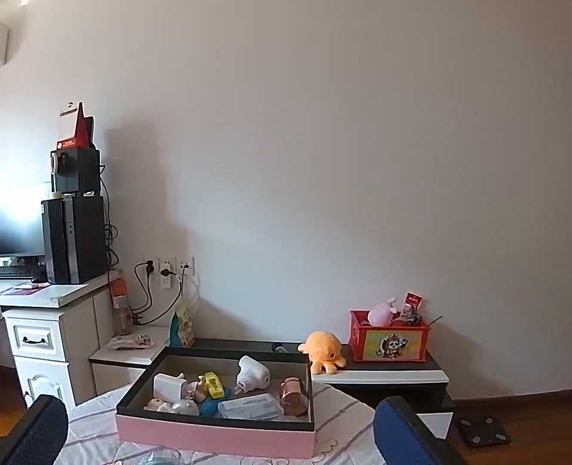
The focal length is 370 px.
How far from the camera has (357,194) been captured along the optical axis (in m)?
1.63

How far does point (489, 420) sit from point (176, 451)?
5.954 ft

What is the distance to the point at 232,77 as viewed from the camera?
1603 millimetres

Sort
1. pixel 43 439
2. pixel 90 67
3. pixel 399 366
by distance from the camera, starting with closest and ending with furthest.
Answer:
pixel 43 439 → pixel 399 366 → pixel 90 67

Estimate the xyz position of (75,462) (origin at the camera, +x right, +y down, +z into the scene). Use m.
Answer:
(-0.268, 0.297, 0.351)

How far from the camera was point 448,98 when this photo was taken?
1607mm

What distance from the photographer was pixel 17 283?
1.32m

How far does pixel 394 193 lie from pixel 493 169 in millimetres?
575

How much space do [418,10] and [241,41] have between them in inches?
37.15

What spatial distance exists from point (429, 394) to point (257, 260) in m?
0.95

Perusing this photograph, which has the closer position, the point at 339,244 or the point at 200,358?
the point at 200,358

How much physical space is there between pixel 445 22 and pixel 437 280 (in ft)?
4.41

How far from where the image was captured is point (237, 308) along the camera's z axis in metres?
1.65

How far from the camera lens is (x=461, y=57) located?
1.59 meters

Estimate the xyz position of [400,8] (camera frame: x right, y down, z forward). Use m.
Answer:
(0.637, -1.171, 1.582)

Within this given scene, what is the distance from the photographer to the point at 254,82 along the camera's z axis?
160.5 cm

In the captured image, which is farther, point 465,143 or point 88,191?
point 465,143

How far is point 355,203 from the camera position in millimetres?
1629

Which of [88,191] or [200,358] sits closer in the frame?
[200,358]

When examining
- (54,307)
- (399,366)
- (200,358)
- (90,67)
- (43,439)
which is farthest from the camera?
(90,67)

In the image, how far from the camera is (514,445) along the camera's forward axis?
4.349 feet

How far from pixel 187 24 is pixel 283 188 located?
96.9 cm

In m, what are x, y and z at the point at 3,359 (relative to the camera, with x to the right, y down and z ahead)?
(-1.801, 0.762, 1.733)
